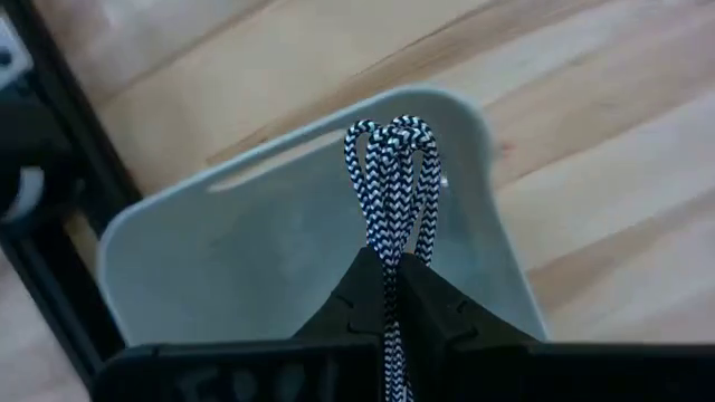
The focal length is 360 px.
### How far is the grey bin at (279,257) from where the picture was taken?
About 194mm

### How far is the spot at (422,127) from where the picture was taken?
About 102mm

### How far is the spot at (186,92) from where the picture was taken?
About 192mm

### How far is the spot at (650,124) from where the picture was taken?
About 170mm

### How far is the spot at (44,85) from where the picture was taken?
About 178mm

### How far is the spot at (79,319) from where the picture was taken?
About 190mm

